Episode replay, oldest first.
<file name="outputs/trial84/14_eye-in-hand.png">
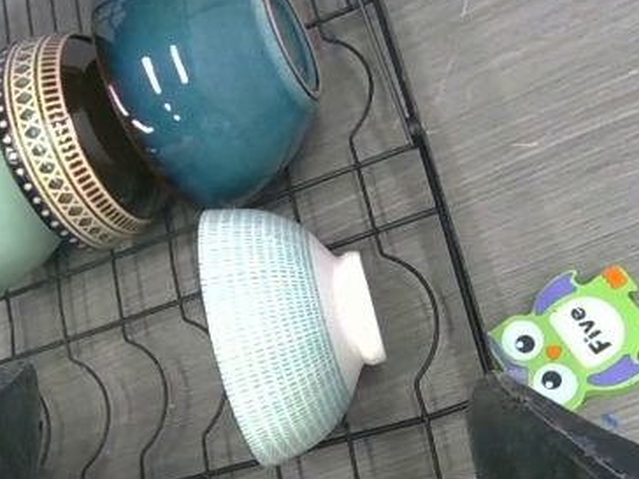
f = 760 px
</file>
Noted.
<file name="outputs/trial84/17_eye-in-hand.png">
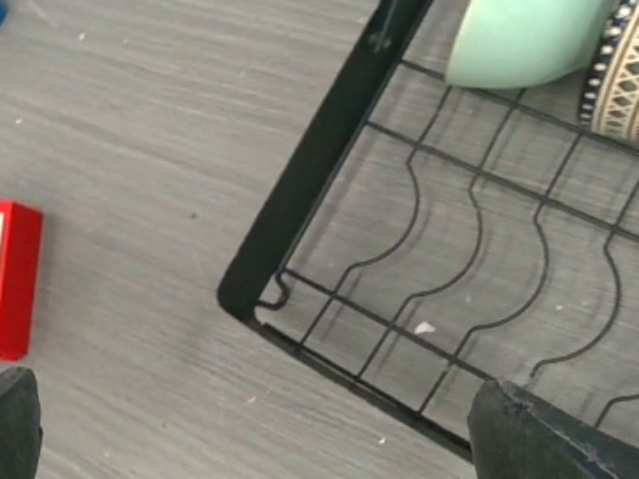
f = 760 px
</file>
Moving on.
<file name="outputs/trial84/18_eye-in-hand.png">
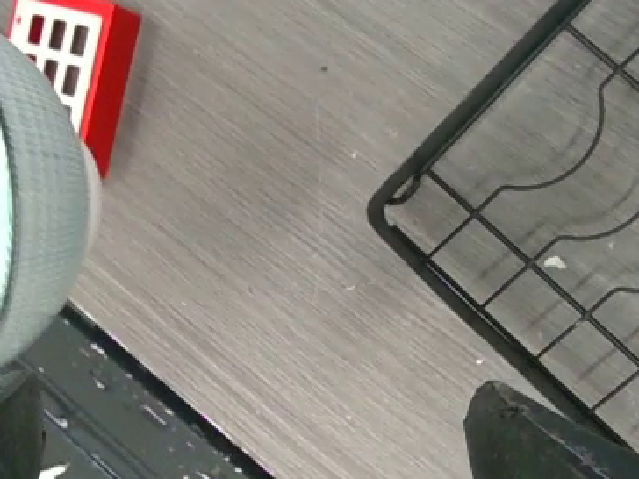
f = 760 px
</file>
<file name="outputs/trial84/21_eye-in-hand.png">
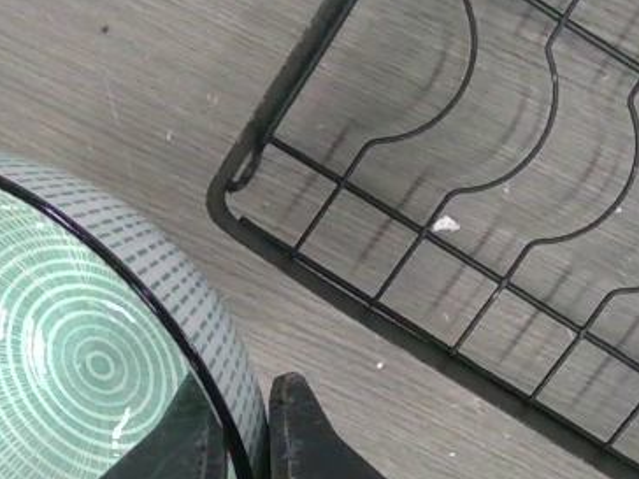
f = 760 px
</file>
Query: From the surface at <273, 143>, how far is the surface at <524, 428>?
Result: ~15.6 centimeters
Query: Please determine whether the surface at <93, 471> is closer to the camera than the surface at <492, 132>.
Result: Yes
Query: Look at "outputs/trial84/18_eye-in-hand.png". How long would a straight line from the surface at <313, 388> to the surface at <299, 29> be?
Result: ~19.6 centimeters
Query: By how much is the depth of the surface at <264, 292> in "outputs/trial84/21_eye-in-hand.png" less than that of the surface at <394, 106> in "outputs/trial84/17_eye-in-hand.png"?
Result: 12.4 centimeters
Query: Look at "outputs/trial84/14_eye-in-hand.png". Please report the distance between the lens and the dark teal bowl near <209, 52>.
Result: ~31.3 centimeters
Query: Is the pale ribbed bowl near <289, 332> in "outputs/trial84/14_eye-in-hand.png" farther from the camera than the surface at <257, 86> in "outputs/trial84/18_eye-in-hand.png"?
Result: No
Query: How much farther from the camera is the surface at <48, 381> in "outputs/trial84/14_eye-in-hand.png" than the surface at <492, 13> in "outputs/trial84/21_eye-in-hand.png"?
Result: 11.8 centimeters
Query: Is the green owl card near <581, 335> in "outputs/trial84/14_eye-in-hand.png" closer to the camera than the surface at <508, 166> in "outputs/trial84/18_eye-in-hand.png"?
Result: Yes
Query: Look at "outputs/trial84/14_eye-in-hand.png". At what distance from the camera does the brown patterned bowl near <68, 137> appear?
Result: ~33.3 centimeters
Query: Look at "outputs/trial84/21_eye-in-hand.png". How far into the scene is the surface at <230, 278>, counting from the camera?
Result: ~31.1 centimeters
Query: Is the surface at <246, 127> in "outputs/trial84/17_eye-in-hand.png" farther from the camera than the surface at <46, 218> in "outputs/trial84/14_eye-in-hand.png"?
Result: Yes
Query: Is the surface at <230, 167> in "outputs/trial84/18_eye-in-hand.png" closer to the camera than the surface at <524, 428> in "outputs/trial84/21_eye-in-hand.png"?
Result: No
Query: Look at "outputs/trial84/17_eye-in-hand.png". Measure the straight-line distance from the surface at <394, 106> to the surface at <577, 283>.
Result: ~13.9 centimeters
